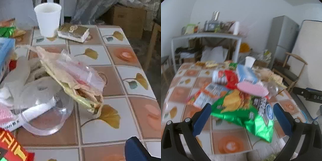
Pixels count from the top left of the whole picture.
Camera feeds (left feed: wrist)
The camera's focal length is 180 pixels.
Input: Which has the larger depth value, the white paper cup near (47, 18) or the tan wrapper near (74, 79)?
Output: That would be the white paper cup.
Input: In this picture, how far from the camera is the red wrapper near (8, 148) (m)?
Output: Somewhere near 0.194 meters.
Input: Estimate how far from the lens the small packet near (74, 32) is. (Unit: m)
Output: Roughly 0.470 meters from the viewpoint.
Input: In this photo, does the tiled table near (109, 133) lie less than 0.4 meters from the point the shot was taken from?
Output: yes
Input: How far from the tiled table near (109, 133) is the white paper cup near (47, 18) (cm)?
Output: Just about 32.4 centimeters.
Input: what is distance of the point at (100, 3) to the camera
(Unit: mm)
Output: Around 1251 millimeters.
